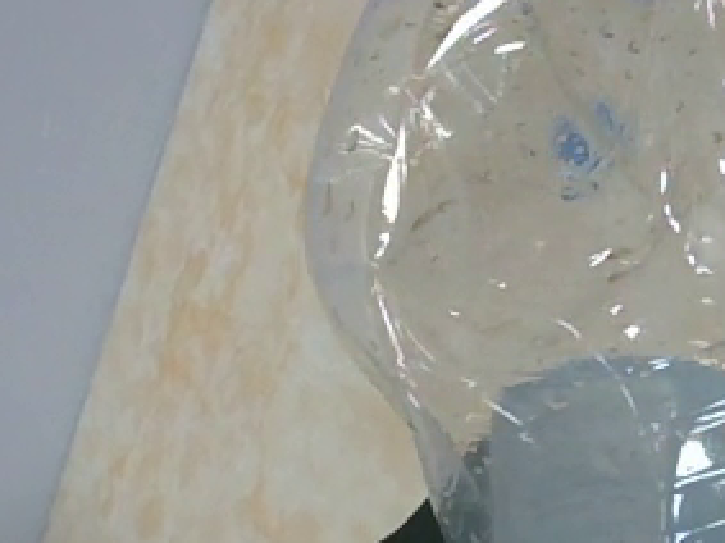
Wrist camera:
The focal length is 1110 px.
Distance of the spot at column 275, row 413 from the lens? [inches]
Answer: about 22.5 in
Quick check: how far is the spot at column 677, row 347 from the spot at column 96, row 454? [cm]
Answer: about 66.0 cm
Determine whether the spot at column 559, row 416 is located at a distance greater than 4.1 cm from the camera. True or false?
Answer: true
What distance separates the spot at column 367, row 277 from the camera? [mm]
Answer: about 94 mm
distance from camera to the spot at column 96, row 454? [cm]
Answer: about 71.2 cm
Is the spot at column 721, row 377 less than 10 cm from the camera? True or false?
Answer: true
